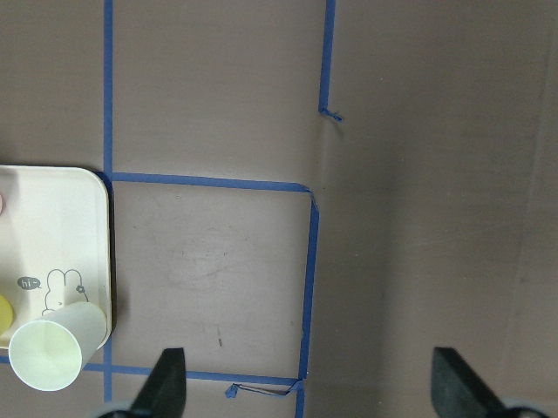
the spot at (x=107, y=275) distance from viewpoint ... 474 mm
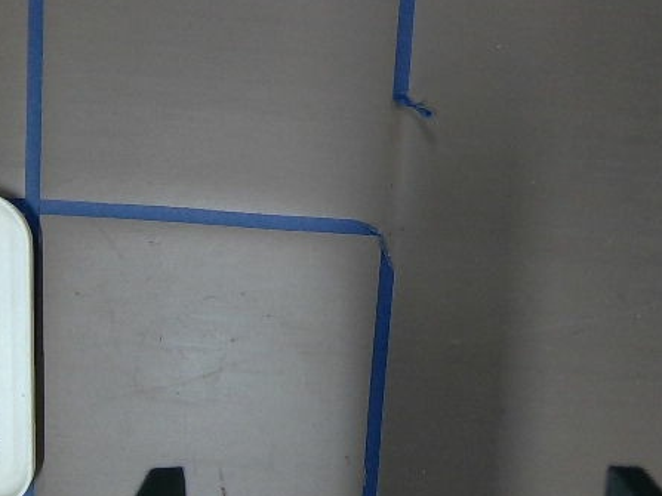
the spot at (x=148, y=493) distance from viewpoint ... 133 mm
